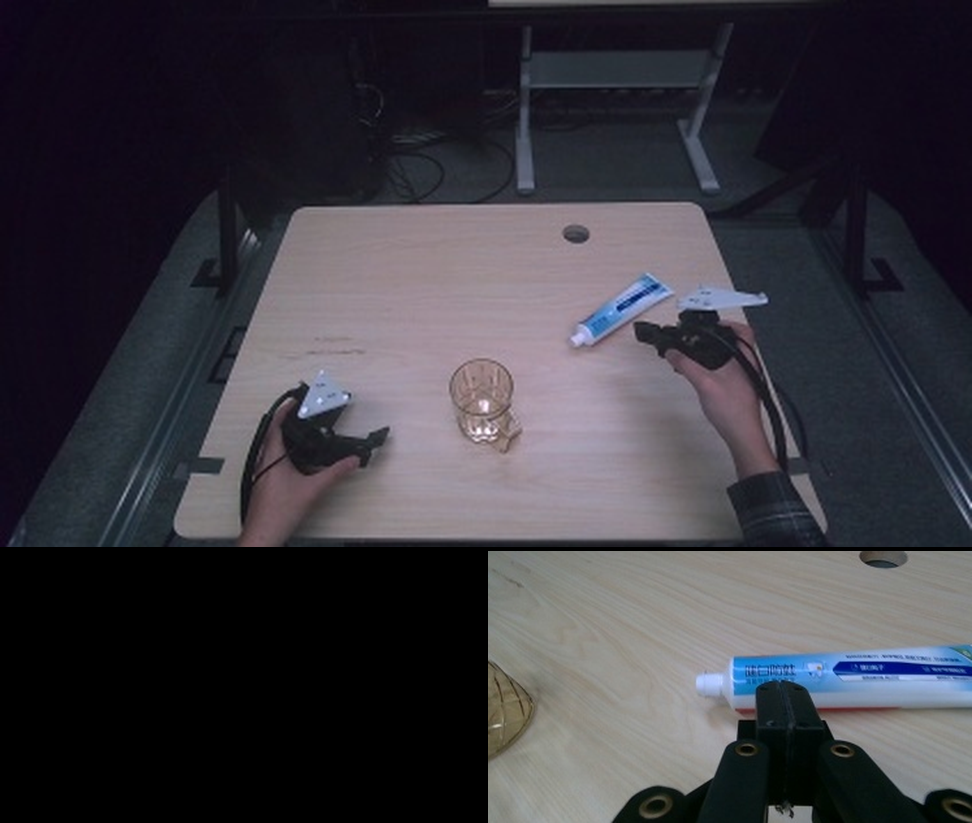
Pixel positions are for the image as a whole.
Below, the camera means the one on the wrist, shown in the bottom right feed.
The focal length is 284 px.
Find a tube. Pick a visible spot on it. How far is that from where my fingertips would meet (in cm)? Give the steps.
Where the fingertips would meet: at (772, 698), depth ≈ 11.2 cm
Tube: at (865, 678), depth ≈ 17.7 cm
Ahead = object depth - fingertip depth = 17.7 - 11.2 = 6.5 cm
Right of the fingertips ≈ 6.4 cm
Down from the fingertips ≈ -0.9 cm
Distance = sqrt(ahead^2 + right^2 + down^2) = sqrt(6.5^2 + 6.4^2 + (-0.9)^2) = 9.2 cm
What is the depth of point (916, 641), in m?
0.225
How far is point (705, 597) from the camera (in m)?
0.293
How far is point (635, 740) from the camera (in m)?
0.199
